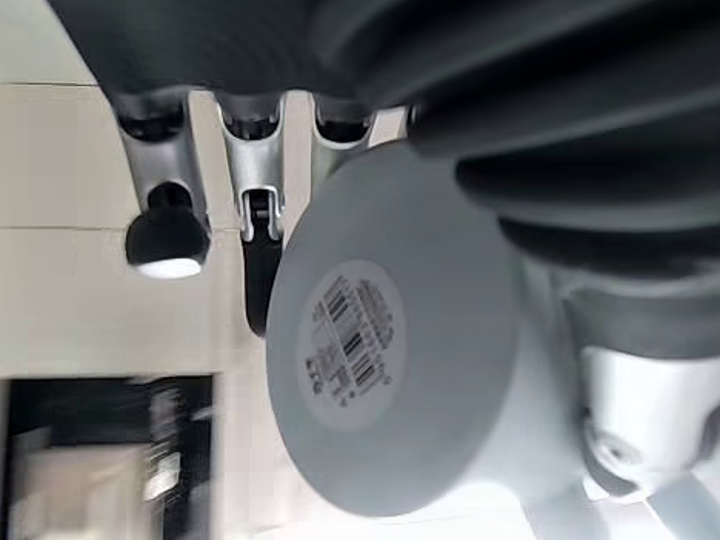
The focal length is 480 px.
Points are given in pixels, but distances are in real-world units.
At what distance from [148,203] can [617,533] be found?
139mm

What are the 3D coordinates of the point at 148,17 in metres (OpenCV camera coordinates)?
(-0.033, -0.039, 0.077)

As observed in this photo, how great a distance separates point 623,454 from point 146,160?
0.420ft

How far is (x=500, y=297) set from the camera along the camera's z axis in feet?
0.27

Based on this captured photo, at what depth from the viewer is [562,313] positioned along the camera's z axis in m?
0.08

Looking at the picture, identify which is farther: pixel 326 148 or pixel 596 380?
pixel 326 148

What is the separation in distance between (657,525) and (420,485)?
56 millimetres

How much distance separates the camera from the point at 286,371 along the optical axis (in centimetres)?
12.5

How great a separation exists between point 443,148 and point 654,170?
0.03 metres

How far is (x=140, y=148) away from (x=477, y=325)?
9.6cm

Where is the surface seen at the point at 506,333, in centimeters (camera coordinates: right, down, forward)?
(2.5, 1.1, 8.2)

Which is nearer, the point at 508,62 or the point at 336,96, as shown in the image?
the point at 508,62

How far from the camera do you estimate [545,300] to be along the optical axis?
0.08m

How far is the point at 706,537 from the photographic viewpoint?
0.328ft

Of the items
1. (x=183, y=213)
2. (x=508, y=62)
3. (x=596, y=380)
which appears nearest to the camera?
(x=508, y=62)

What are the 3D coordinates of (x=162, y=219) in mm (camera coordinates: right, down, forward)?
(-53, -13, 126)

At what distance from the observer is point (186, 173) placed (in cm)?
13.4

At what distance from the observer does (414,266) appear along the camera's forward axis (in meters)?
0.10

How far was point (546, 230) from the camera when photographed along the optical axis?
6.9 cm

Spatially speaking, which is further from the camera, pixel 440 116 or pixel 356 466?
pixel 356 466

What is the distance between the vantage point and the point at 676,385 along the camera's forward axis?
7.3 centimetres

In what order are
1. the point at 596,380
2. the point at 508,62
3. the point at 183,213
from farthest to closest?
the point at 183,213
the point at 596,380
the point at 508,62

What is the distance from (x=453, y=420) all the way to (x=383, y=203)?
4.9 cm
